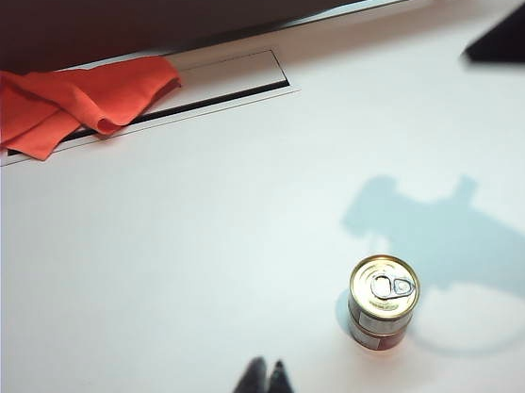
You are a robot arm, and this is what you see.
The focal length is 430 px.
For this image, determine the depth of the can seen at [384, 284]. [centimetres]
The can seen at [384, 284] sits about 33.6 cm away.

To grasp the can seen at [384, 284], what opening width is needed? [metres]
0.049 m, roughly.

